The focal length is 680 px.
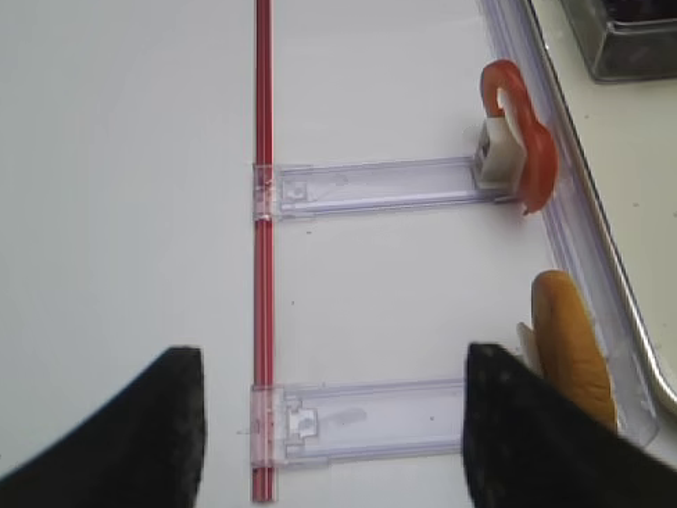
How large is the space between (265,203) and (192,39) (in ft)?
0.51

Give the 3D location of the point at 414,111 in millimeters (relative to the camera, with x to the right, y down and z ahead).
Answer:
(49, -92, 439)

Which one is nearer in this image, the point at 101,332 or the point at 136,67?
the point at 101,332

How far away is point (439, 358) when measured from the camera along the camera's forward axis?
348 mm

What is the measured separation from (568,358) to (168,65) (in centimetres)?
32.7

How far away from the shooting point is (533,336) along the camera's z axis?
0.32m

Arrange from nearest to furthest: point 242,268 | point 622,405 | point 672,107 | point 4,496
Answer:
point 4,496, point 622,405, point 242,268, point 672,107

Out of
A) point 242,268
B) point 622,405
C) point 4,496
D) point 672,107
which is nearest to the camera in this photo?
point 4,496

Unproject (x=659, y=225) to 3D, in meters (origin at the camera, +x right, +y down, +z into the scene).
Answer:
(0.178, -0.016, 0.381)

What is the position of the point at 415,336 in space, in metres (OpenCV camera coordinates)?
(0.040, 0.043, 0.354)

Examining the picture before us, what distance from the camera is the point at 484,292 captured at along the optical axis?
367mm

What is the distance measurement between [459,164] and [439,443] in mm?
171

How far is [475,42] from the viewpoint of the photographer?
0.47 metres

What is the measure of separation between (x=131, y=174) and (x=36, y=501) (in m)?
0.36

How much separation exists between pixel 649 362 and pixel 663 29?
205 millimetres

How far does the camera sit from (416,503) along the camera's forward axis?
0.31 metres

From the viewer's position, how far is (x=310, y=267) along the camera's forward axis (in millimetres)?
378

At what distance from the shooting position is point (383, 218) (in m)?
0.39

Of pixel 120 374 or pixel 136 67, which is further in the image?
pixel 136 67

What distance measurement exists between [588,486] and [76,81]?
0.46 metres

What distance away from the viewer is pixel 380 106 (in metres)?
0.44

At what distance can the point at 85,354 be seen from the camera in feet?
1.15
